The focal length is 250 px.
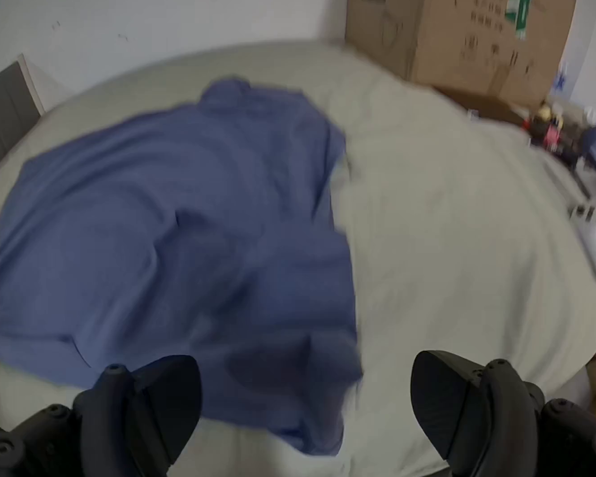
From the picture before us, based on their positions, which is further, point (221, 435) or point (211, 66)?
point (211, 66)

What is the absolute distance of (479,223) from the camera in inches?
8.48

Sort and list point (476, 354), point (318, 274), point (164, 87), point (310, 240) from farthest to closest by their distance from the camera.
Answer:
point (164, 87)
point (310, 240)
point (318, 274)
point (476, 354)

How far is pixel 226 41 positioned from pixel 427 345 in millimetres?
1140

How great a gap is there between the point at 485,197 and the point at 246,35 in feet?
3.38

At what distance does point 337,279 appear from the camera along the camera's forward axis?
19.5 centimetres

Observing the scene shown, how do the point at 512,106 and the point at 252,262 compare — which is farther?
the point at 512,106

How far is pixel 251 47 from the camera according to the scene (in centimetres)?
68.5

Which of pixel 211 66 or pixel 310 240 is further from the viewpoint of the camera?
pixel 211 66

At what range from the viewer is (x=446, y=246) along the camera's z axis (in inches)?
7.89

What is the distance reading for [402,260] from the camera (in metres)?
0.19

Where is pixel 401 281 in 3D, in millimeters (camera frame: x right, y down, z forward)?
(79, 33, 183)

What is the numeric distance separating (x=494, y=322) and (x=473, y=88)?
2.014ft

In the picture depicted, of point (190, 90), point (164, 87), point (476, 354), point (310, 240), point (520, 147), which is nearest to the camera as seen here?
point (476, 354)

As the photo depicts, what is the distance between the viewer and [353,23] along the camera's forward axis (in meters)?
0.70

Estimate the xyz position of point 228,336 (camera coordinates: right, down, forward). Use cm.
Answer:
(-5.5, 7.7, 18.6)

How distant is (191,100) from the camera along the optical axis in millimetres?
393

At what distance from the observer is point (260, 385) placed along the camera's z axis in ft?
0.46

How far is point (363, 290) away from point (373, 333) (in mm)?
33

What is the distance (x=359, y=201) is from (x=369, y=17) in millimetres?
739

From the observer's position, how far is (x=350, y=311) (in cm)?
17.2

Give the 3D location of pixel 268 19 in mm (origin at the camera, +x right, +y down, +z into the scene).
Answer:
(-127, -852, 750)
